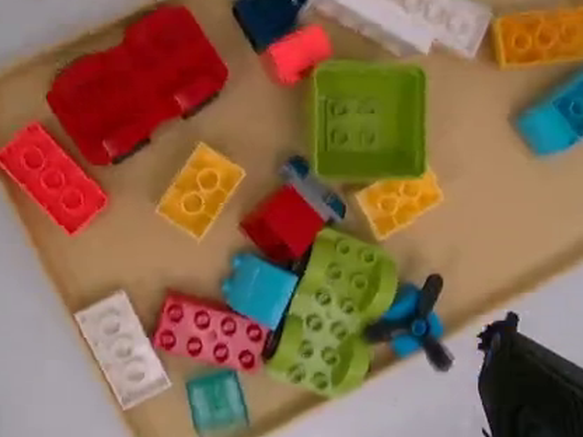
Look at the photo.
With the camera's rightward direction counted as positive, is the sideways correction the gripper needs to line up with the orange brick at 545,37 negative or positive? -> Positive
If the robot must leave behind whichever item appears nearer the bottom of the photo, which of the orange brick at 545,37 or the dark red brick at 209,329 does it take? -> The orange brick
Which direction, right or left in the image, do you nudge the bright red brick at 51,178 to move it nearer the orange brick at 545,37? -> Right
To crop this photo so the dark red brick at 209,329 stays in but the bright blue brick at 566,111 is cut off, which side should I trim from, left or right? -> Right
